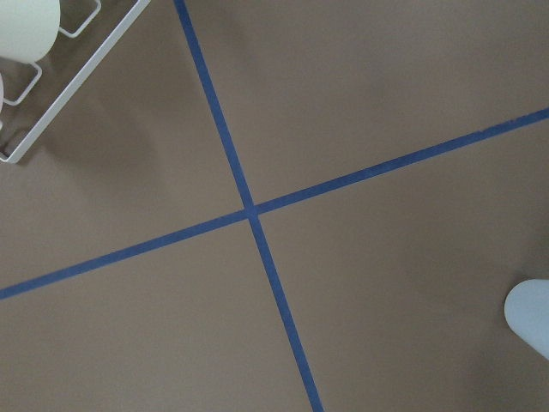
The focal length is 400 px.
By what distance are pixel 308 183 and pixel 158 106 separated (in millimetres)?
165

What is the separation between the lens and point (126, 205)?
390 mm

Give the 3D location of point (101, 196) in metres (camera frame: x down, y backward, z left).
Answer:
(-0.012, -0.390, 0.169)

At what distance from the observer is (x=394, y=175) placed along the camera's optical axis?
1.260 ft

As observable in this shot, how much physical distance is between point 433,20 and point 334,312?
298 millimetres

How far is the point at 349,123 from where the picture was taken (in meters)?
0.385

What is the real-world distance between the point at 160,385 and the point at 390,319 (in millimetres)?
232

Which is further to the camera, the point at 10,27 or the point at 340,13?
the point at 340,13

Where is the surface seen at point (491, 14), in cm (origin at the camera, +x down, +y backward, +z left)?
(-18.8, -38.3, -21.0)

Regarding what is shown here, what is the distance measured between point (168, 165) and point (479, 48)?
32.1 cm

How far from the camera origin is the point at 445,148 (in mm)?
383

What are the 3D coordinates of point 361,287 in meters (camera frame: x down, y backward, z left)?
(0.076, -0.384, -0.083)

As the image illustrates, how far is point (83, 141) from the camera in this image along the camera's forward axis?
1.282ft

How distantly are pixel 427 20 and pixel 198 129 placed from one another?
0.245 m

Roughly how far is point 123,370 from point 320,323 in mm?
198

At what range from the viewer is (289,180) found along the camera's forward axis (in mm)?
386

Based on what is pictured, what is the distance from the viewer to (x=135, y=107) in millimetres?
390

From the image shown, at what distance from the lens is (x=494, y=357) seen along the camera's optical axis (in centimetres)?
38.1

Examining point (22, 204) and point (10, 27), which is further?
point (22, 204)

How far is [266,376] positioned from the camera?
0.386 meters
